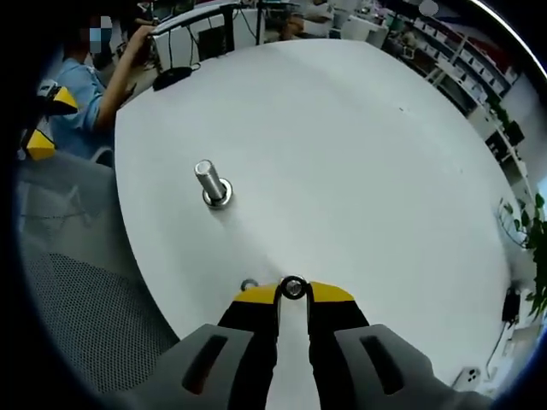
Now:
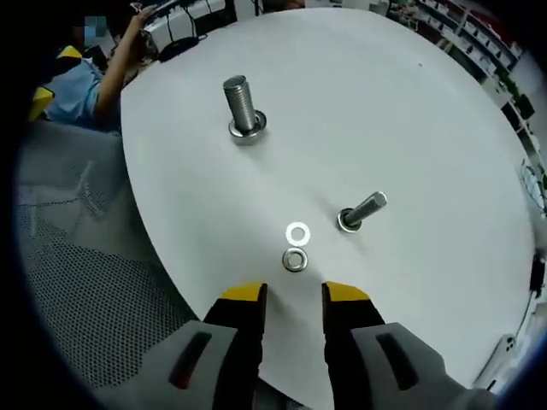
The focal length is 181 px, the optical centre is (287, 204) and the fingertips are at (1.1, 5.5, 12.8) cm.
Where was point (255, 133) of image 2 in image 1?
[223, 203]
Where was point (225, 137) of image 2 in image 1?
[199, 200]
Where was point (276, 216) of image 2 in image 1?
[243, 261]
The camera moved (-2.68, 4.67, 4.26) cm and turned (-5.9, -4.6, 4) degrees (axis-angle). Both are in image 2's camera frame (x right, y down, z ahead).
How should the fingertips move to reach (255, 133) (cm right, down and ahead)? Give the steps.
Same point in image 1: (223, 203)
Lens distortion: too large to triangulate
Depth ≈ 15.1 cm
Right of the camera ≈ -2.9 cm
Down from the camera ≈ -6.3 cm
Offset = (right, down, depth) - fingertips = (-2.9, -6.3, 15.1) - (1.1, 5.5, 12.8) = (-4.0, -11.8, 2.3) cm
Would closing now pinch that exact spot? no
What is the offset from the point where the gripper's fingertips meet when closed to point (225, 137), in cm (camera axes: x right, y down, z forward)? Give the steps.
Same point in image 1: (199, 200)
Lens distortion: too large to triangulate
Depth ≈ 17.0 cm
Right of the camera ≈ -6.4 cm
Down from the camera ≈ -6.8 cm
Offset = (right, down, depth) - fingertips = (-6.4, -6.8, 17.0) - (1.1, 5.5, 12.8) = (-7.5, -12.3, 4.2) cm
Would closing now pinch that exact spot? no
